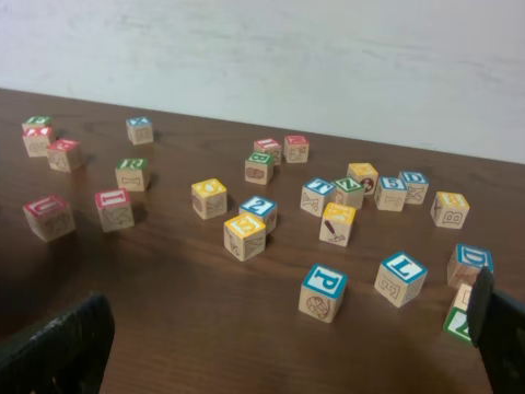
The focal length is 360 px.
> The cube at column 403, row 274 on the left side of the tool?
no
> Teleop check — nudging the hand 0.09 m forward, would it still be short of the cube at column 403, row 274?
yes
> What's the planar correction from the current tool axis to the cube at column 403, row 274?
0.096 m to the right / 0.115 m down
